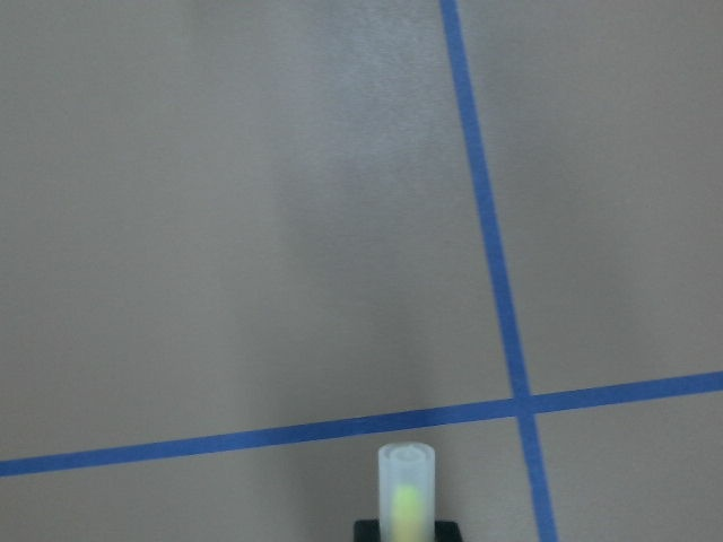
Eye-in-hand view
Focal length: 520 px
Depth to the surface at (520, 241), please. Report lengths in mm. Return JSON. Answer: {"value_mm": 299}
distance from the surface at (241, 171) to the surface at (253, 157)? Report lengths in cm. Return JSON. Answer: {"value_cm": 1}
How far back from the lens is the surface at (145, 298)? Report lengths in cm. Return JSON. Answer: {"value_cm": 33}
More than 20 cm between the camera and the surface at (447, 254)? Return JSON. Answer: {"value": true}
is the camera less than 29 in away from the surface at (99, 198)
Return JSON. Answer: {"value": true}
